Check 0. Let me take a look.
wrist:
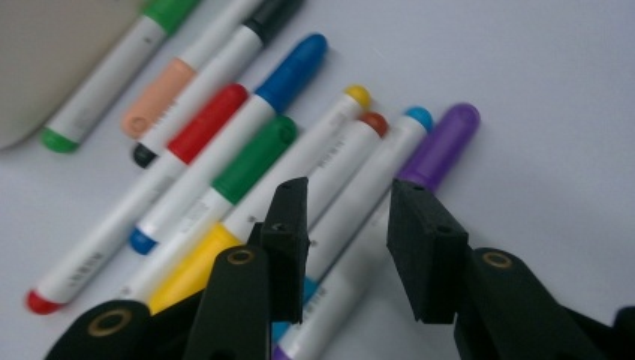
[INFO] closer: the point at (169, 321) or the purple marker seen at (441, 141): the point at (169, 321)
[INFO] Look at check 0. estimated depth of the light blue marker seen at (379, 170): 14.1 cm
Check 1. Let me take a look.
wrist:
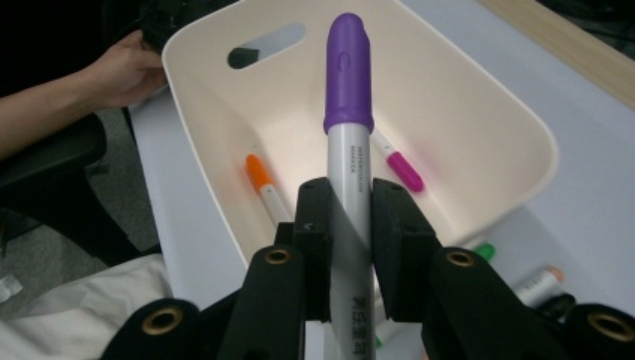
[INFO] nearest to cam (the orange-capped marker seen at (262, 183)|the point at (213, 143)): the point at (213, 143)
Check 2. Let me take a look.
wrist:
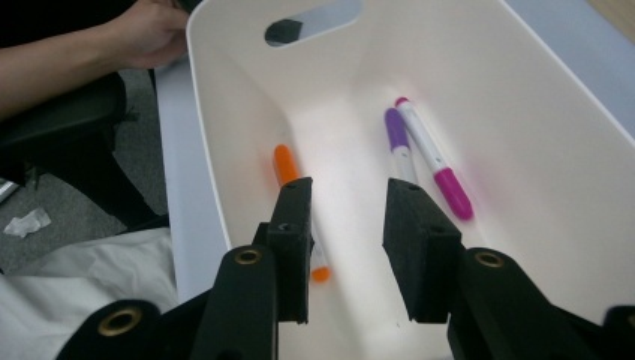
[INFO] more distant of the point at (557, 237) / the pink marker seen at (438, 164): the pink marker seen at (438, 164)
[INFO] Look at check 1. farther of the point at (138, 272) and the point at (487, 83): the point at (138, 272)
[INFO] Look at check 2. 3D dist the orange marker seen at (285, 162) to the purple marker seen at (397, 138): 10.6 cm
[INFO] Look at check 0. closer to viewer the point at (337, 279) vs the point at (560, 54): the point at (337, 279)
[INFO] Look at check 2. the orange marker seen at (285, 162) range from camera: 30.6 cm
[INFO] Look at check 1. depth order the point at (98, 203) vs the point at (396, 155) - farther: the point at (98, 203)
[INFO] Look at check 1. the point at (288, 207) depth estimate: 33.1 cm
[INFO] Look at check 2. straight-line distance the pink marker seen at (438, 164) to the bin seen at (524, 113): 9.1 cm
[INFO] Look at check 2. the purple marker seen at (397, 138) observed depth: 30.0 cm
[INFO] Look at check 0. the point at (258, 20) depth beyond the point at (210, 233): 3.5 cm
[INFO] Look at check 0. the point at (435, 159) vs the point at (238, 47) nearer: the point at (435, 159)
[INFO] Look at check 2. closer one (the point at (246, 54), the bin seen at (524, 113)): the bin seen at (524, 113)
